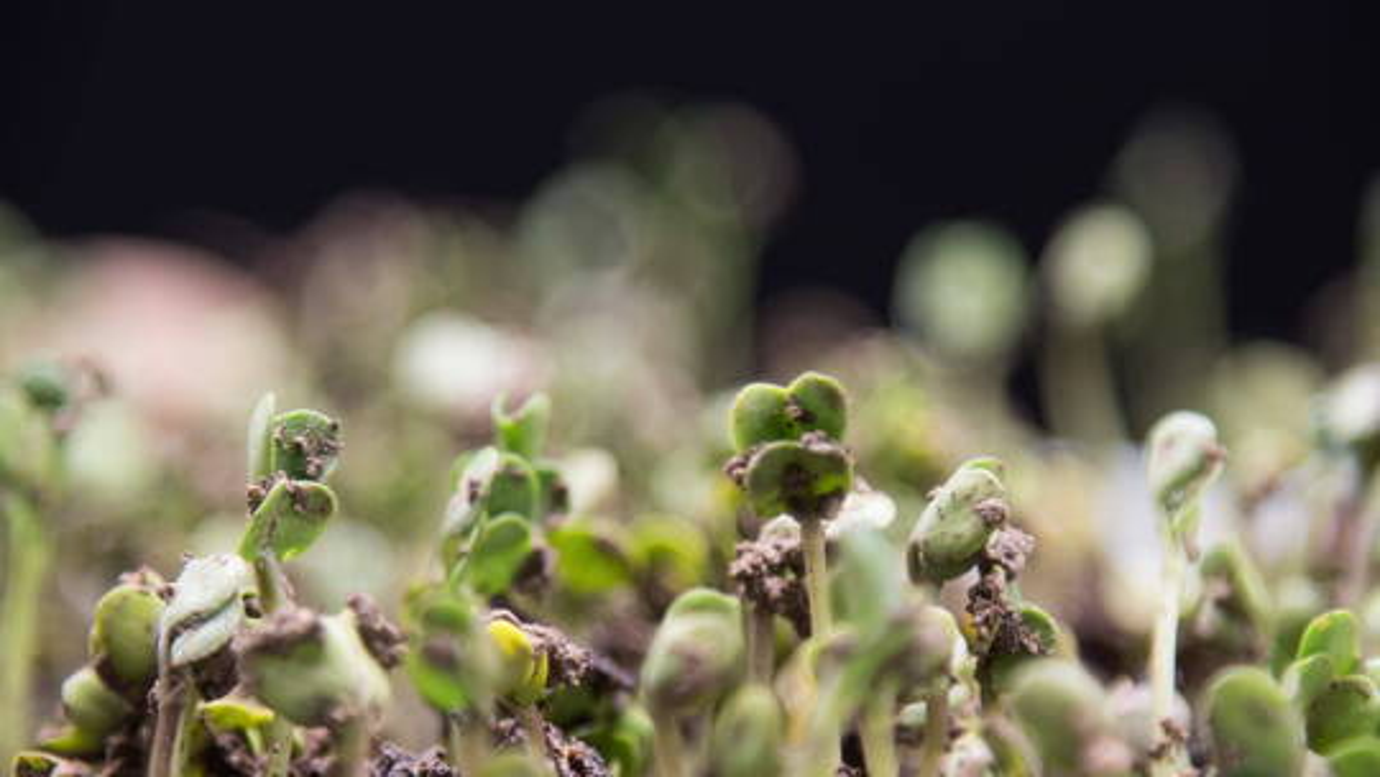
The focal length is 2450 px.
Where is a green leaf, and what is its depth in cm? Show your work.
Pixel: (957, 522)
Edges: (921, 578), (997, 463)
Apparent span = √((997 − 921)² + (578 − 463)²) = 138 px
Real span ≈ 1.2 cm
Depth = focal length × real span ÷ apparent span = 2450 × 1.2 ÷ 138 = 21.3 cm
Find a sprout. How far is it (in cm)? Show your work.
Pixel: (796, 466)
Edges: (780, 387), (824, 632)
Apparent span = √((824 − 780)² + (632 − 387)²) = 249 px
Real span ≈ 2.1 cm
Depth = focal length × real span ÷ apparent span = 2450 × 2.1 ÷ 249 = 20.7 cm
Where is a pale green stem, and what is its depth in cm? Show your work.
Pixel: (816, 576)
Edges: (811, 517), (821, 637)
Apparent span = √((821 − 811)² + (637 − 517)²) = 120 px
Real span ≈ 1.0 cm
Depth = focal length × real span ÷ apparent span = 2450 × 1.0 ÷ 120 = 20.4 cm
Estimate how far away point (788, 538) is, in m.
0.22
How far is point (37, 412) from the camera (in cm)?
25.5
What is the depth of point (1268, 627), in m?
0.24
